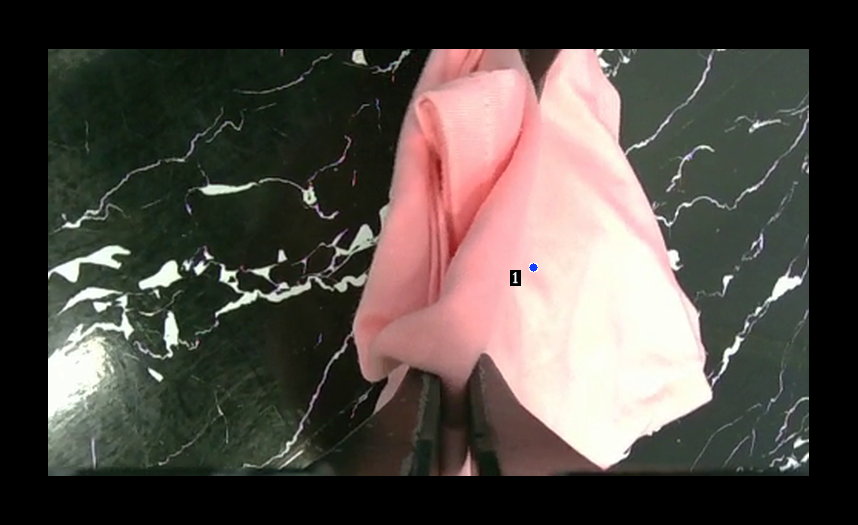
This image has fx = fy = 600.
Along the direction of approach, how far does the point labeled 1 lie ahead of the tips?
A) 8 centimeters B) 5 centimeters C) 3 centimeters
A

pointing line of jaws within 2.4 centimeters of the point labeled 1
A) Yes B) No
B

